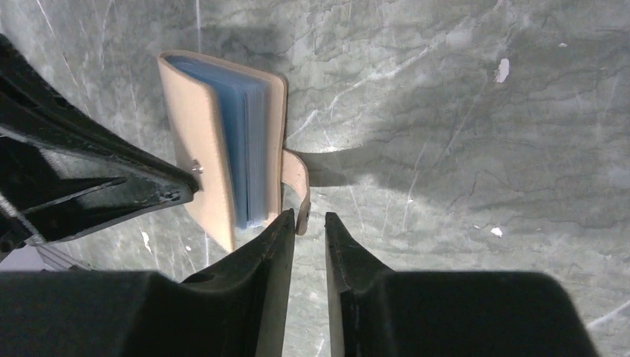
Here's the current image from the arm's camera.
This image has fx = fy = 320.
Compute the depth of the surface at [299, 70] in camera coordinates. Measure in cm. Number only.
16
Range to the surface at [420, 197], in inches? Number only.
6
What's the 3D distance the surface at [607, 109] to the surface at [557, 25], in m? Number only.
0.03
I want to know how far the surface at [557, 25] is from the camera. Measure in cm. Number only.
10
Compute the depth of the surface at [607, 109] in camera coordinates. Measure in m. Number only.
0.10
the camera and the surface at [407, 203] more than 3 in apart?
yes
